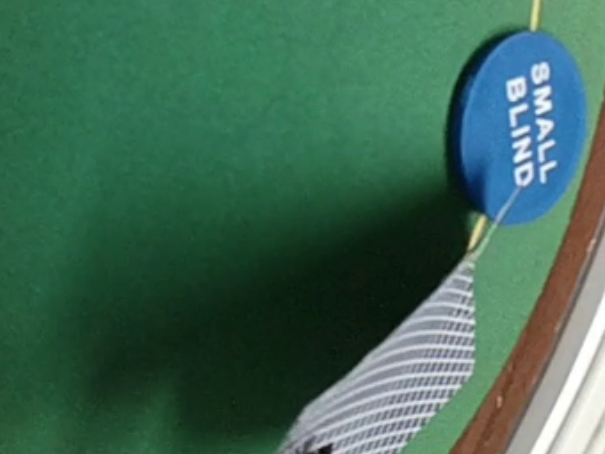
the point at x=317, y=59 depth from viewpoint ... 0.112 m
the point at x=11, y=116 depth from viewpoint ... 0.088 m
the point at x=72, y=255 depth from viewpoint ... 0.100 m
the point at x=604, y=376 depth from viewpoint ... 0.202 m
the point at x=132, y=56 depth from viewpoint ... 0.095 m
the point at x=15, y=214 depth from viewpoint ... 0.093 m
